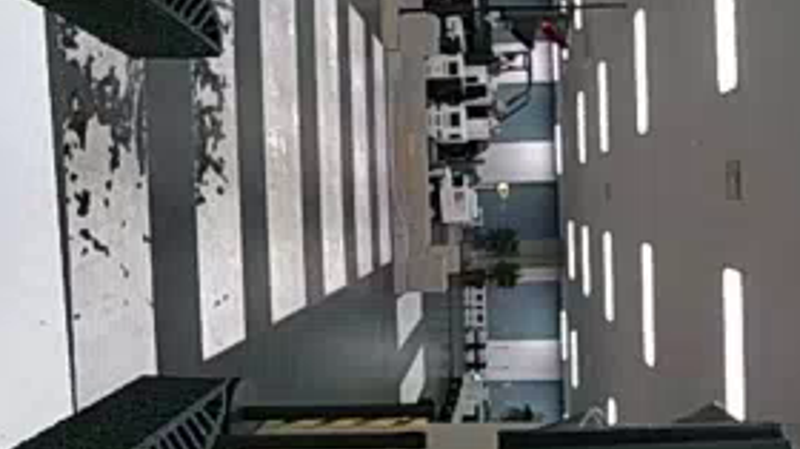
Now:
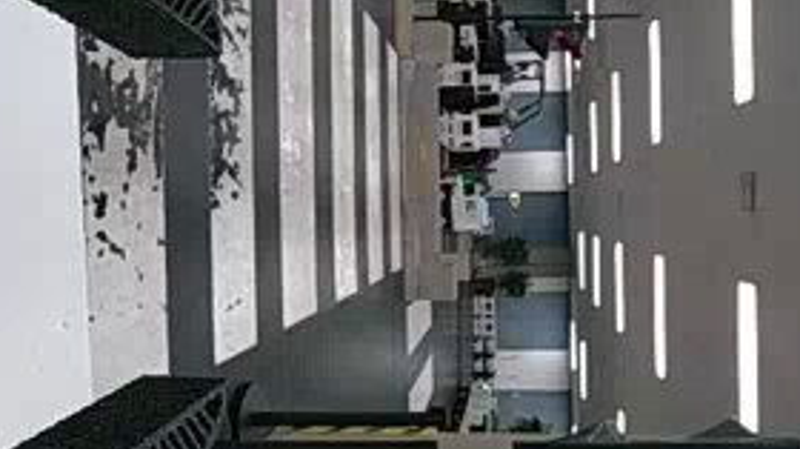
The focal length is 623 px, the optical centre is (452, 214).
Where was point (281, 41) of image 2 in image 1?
[265, 35]
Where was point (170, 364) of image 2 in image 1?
[157, 360]
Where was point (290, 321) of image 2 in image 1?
[278, 316]
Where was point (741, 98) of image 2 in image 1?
[725, 87]
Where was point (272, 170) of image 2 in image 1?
[258, 165]
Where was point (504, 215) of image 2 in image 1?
[493, 207]
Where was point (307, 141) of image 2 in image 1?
[292, 135]
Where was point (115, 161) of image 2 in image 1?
[97, 159]
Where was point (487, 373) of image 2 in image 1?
[478, 364]
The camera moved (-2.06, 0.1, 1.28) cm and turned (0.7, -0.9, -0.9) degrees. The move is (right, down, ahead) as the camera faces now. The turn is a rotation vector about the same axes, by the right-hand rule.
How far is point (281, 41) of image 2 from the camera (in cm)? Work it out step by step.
Same point in image 1: (265, 35)
Lens distortion: small
With the camera's turn undone = (265, 35) rotated by (-0.7, 0.9, 0.9) degrees = (279, 41)
Shift in x = 279 - 281 = -2 px, too small to triangulate
Depth: about 319.5 cm
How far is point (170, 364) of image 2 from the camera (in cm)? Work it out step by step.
Same point in image 1: (157, 360)
Lens distortion: small
With the camera's turn undone = (157, 360) rotated by (-0.7, 0.9, 0.9) degrees = (166, 362)
Shift in x = 166 - 170 = -4 px, too small to triangulate
Depth: about 211.6 cm
